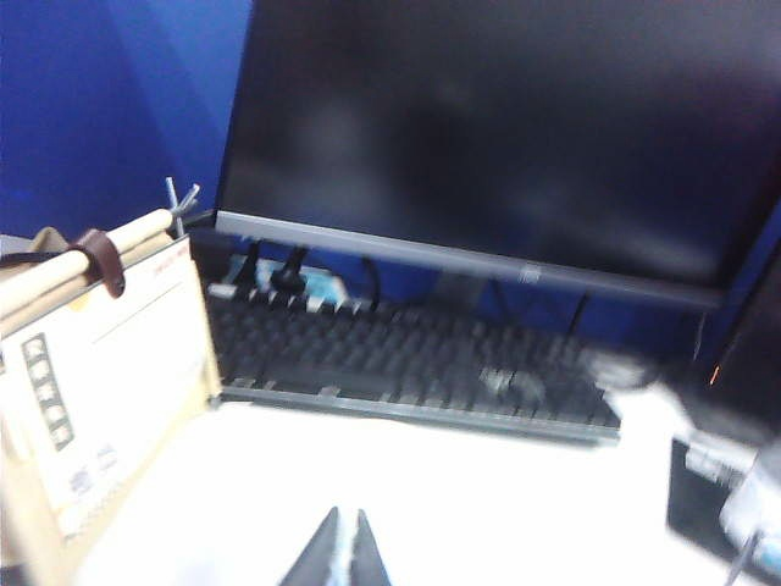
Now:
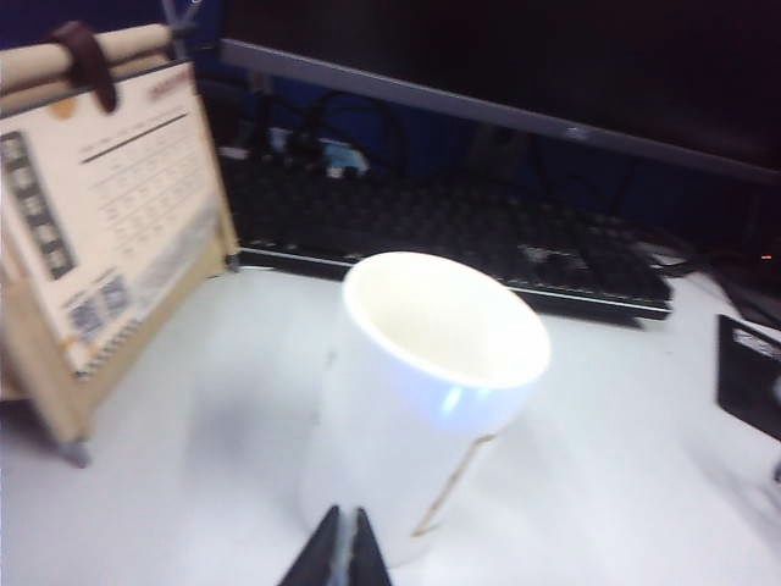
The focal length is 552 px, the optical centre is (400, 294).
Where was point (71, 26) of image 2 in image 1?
[91, 233]
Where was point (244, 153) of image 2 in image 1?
[232, 290]
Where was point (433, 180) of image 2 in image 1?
[404, 309]
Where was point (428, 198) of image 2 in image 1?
[399, 330]
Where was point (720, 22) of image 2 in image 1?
[652, 182]
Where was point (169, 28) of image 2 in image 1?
[172, 211]
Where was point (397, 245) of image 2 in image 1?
[368, 379]
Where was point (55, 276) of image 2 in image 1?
[58, 449]
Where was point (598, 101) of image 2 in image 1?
[548, 249]
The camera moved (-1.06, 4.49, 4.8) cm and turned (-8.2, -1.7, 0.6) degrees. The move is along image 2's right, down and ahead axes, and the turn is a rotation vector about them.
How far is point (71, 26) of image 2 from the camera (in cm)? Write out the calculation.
In image 1: (91, 233)
Lens distortion: small
With the camera's turn undone = (91, 233) rotated by (8.2, 1.7, -0.6) degrees = (103, 156)
Disparity in y = 156 − 26 = 130 px
Pixels from centre = 156 − 294 = -138 px
Depth = (focal length × move down − pixels from centre × move ahead) ÷ disparity = (552 × 4.49 − (-138) × 4.8) ÷ 130 = (2478.48 − (-662.4)) ÷ 130 = 3140.88 ÷ 130 = 24.2 cm
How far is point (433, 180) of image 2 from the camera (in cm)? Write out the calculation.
In image 1: (404, 309)
Lens distortion: small
With the camera's turn undone = (404, 309) rotated by (8.2, 1.7, -0.6) degrees = (420, 230)
Disparity in y = 230 − 180 = 50 px
Pixels from centre = 230 − 294 = -64 px
Depth = (focal length × move down − pixels from centre × move ahead) ÷ disparity = (552 × 4.49 − (-64) × 4.8) ÷ 50 = (2478.48 − (-307.2)) ÷ 50 = 2785.68 ÷ 50 = 55.7 cm
